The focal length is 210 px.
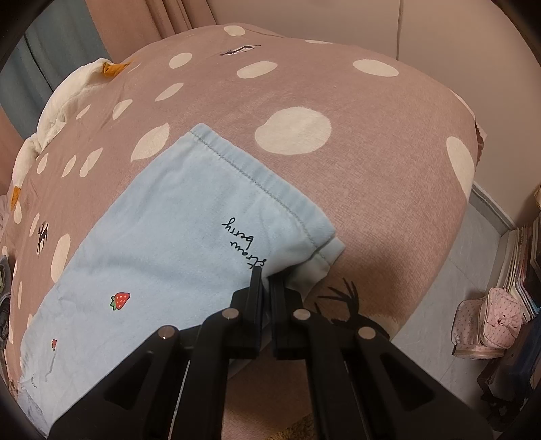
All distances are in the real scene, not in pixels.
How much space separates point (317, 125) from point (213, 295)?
158 mm

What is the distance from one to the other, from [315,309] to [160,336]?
0.08 metres

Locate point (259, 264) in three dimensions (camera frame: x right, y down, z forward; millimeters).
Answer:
(-7, 25, 118)

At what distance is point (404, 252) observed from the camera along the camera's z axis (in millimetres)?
107

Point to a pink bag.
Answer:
(487, 321)

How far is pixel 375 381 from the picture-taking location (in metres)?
0.04

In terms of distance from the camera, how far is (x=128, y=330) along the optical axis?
0.369ft

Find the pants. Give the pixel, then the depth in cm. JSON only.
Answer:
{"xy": [176, 230], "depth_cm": 14.1}

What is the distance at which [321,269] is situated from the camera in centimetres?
11.1

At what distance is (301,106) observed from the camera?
7.26 inches

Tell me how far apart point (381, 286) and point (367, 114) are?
0.15 metres

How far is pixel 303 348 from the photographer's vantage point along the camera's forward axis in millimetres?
65

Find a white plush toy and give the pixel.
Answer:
(70, 91)

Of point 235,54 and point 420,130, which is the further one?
point 235,54

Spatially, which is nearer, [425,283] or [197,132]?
[425,283]

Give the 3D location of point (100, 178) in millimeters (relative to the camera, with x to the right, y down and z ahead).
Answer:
(-243, -61, 218)

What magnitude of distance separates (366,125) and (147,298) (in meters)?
0.23

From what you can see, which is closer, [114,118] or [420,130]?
[420,130]

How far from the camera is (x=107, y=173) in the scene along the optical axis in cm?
21.9

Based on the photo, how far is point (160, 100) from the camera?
30.3 centimetres
